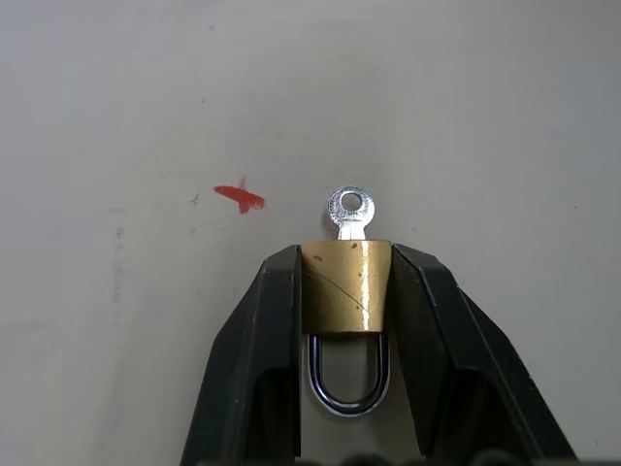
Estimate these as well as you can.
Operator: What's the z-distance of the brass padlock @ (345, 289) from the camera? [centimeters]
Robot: Close to 8.8 centimeters.
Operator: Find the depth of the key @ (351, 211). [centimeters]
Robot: Roughly 10.2 centimeters.
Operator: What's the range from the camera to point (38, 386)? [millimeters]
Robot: 86 millimeters, roughly.
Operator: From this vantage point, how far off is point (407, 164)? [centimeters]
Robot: I'd estimate 10.6 centimeters.
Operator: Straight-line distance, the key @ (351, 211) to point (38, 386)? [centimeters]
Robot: Estimated: 8.6 centimeters.
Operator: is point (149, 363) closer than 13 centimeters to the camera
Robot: yes
